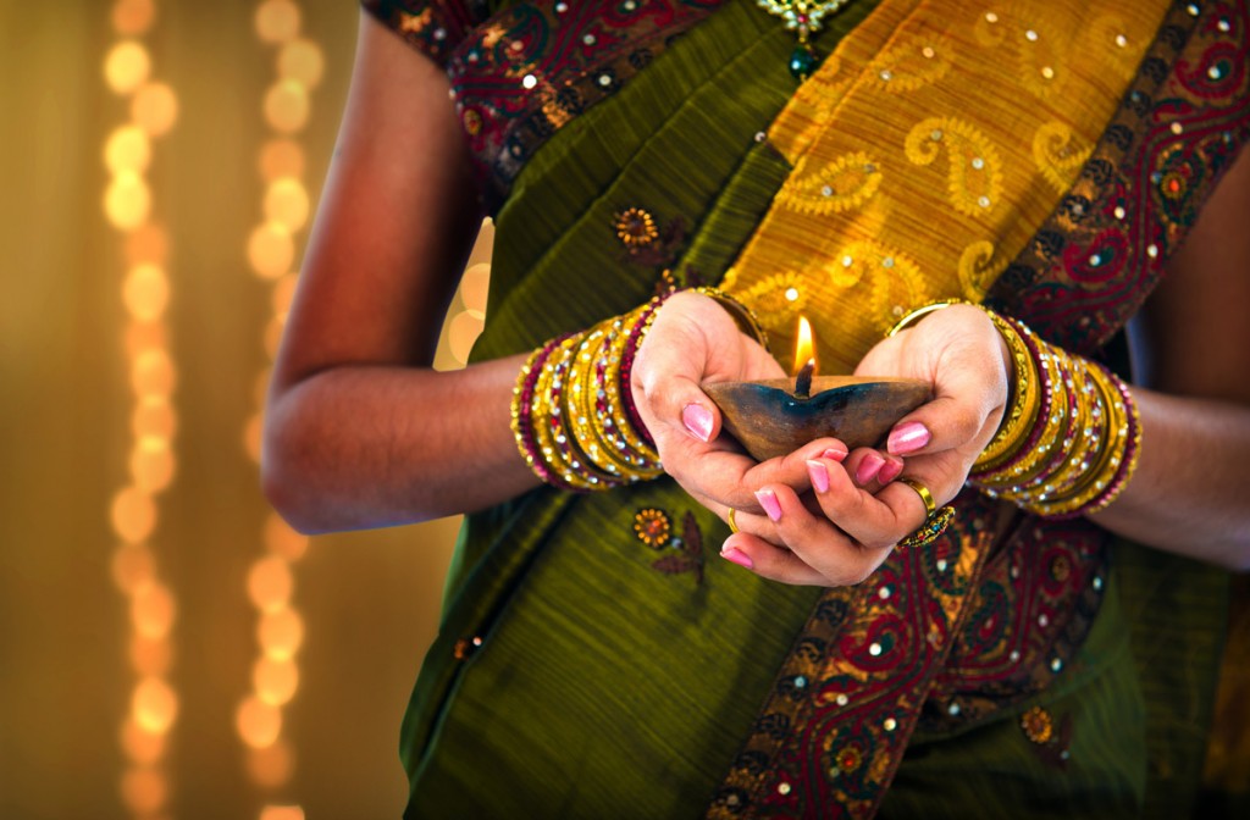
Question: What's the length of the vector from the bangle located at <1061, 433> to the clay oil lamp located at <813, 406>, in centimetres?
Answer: 17.6

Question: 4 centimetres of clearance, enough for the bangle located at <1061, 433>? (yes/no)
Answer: No.

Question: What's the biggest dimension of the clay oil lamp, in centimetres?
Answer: 7.4

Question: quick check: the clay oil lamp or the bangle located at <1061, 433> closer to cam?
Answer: clay oil lamp

